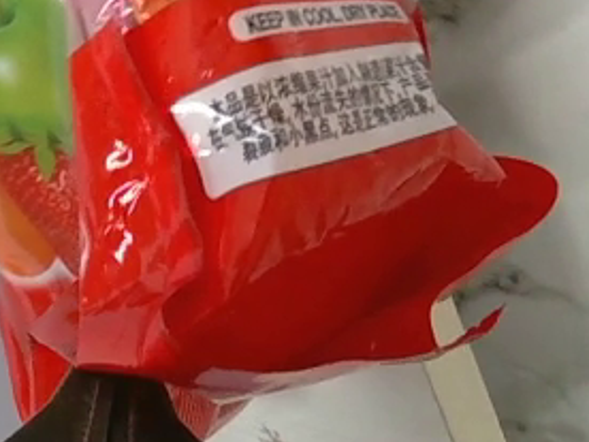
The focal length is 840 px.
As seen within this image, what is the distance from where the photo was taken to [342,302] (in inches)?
4.57

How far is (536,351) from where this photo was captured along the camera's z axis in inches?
10.65

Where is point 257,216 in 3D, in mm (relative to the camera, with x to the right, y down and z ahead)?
(-5, 0, 107)

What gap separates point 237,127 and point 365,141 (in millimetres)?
18

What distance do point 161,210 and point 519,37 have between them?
0.14m

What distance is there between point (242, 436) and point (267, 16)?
0.717 feet

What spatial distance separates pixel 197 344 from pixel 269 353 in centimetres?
1.1

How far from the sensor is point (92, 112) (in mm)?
114

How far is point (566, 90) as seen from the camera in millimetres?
221

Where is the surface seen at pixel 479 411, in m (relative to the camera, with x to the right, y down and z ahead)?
(0.045, 0.048, 0.216)

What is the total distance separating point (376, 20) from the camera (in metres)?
0.12

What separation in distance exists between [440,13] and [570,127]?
46 mm

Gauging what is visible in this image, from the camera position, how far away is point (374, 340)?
0.402 feet

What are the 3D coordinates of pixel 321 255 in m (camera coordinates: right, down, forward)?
(0.003, 0.005, 0.112)

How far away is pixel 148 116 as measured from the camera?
0.11 m

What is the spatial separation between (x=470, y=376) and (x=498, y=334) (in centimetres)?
6.7

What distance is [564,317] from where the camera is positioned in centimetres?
25.6

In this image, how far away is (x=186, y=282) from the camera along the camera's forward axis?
0.347 feet
